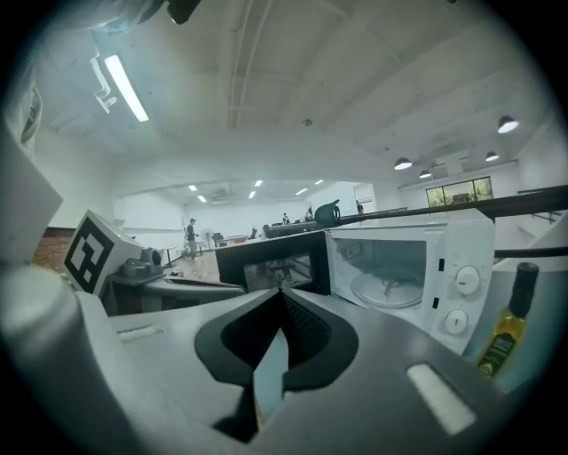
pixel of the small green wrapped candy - no small green wrapped candy in view
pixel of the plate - (390, 290)
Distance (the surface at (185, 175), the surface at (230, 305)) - 2.97 m
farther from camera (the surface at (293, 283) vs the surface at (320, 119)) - the surface at (320, 119)
